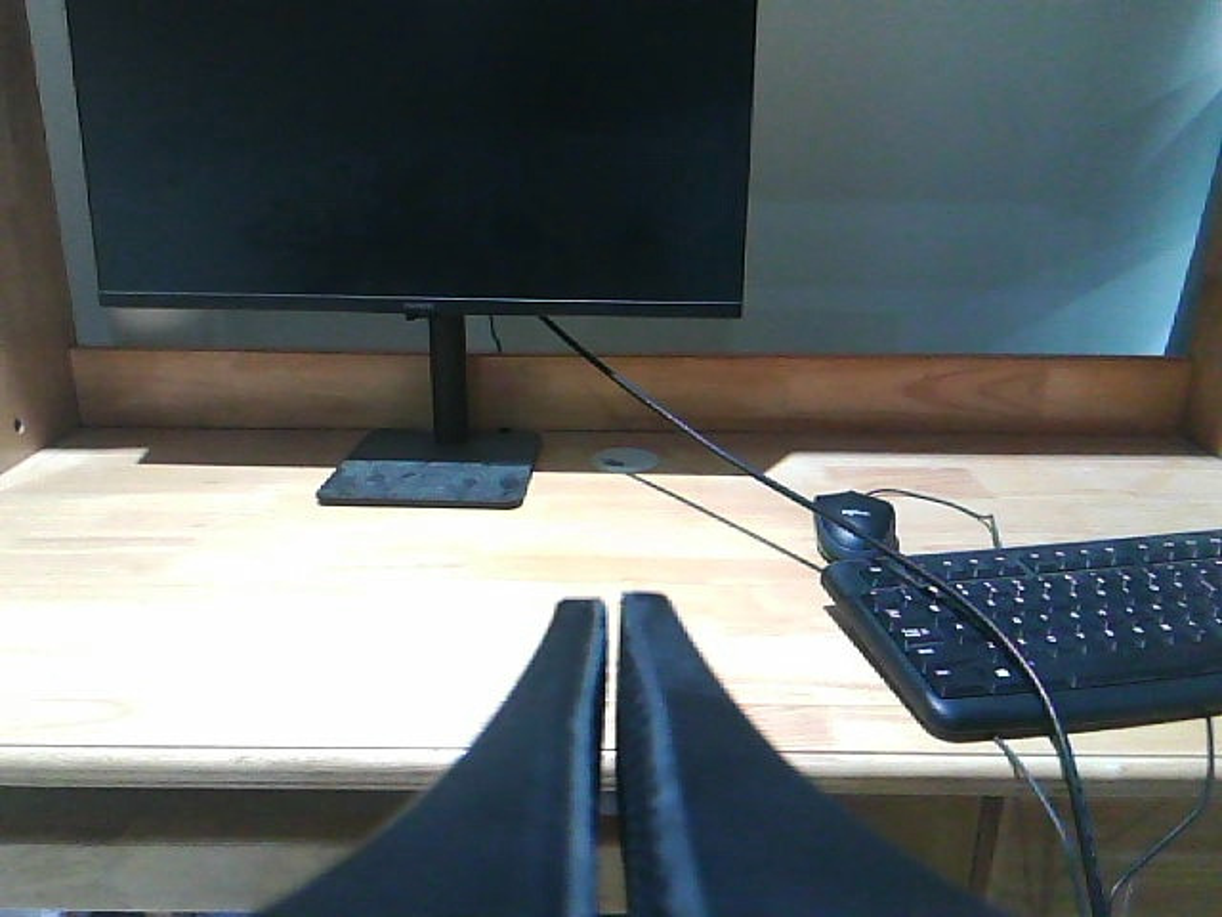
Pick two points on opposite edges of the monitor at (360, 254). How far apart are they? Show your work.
Actual size ~ 53.5 cm
Edges: (94, 254), (745, 254)
Size in pixels = 745 - 94 = 651 px
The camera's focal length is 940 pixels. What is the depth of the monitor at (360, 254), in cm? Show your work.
Depth = focal length * actual size / size in pixels = 940 * 53.5 / 651 = 77.3 cm
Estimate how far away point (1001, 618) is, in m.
0.572
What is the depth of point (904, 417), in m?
0.989
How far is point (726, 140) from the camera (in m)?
0.761
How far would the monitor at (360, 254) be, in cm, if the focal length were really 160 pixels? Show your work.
Depth = focal length * actual size / size in pixels = 160 * 53.5 / 651 = 13.1 cm
